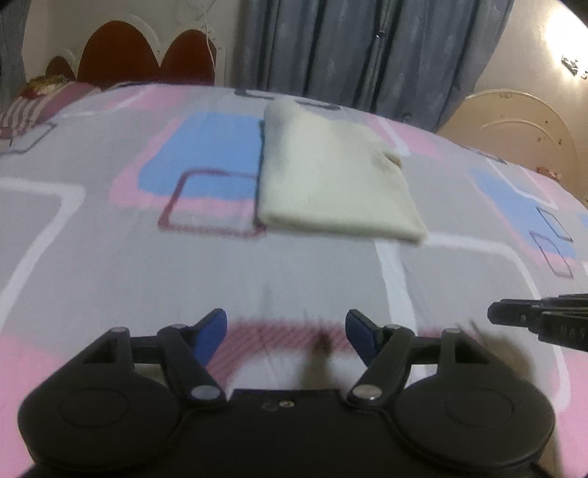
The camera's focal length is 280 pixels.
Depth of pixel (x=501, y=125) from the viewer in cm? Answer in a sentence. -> It's 122.6 centimeters away.
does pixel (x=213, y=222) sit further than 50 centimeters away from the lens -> No.
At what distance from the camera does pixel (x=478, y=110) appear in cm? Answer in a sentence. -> Its depth is about 119.5 centimeters.
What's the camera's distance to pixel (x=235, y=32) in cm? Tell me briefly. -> Looks like 107.1 centimeters.
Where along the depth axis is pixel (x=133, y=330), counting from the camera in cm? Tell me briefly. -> Somewhere near 14.6 centimeters.
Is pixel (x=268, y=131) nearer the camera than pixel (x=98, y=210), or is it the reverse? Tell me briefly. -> Closer: pixel (x=98, y=210)
